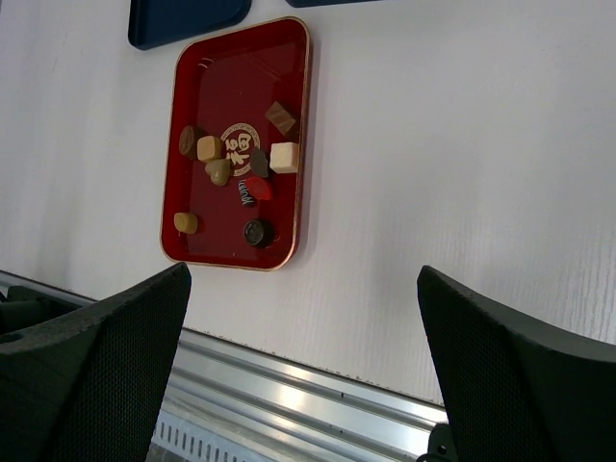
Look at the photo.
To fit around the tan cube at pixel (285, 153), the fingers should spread 2.6 cm.
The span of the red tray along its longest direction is 23.8 cm.
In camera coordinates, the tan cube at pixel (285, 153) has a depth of 34.3 cm.
